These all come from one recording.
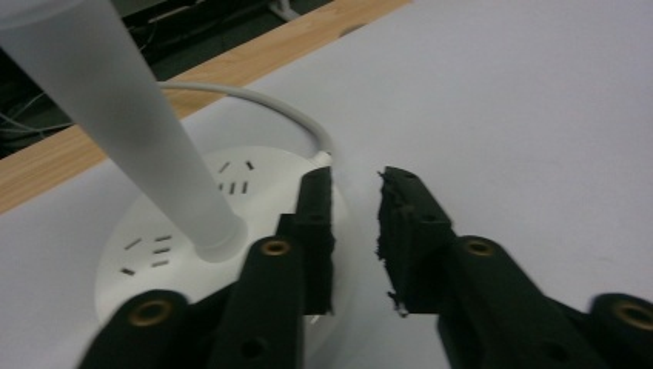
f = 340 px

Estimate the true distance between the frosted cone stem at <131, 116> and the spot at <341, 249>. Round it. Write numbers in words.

Nine centimetres

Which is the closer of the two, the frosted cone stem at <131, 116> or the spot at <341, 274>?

The frosted cone stem at <131, 116>

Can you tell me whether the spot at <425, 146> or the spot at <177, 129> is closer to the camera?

The spot at <177, 129>

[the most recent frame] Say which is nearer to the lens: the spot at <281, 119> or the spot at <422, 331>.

The spot at <422, 331>

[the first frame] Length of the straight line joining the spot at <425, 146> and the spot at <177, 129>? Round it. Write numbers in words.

Fifteen centimetres

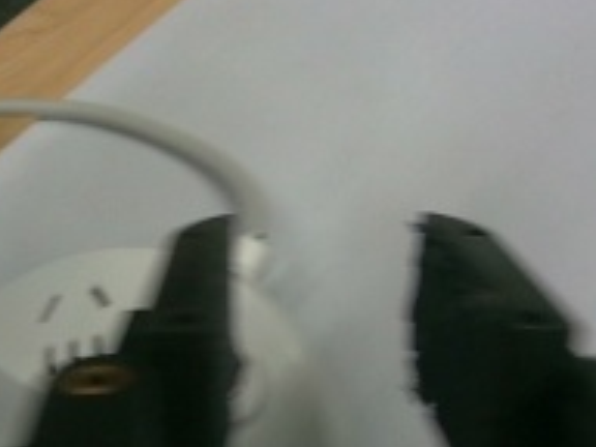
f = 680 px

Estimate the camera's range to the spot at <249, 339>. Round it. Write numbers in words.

Fifteen centimetres

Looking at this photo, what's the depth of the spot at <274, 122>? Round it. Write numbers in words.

Twenty-three centimetres

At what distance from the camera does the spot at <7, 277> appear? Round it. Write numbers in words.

Twenty-two centimetres

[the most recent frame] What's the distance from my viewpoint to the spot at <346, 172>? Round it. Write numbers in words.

Twenty-one centimetres

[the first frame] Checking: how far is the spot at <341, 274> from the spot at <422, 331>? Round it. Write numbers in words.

Four centimetres

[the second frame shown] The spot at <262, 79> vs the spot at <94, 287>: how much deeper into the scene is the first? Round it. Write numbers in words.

Seven centimetres

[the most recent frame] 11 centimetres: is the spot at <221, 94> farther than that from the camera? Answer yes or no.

Yes

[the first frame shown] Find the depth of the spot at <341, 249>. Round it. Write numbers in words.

Fifteen centimetres

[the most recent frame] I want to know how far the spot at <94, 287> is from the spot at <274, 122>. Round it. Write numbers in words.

Nine centimetres

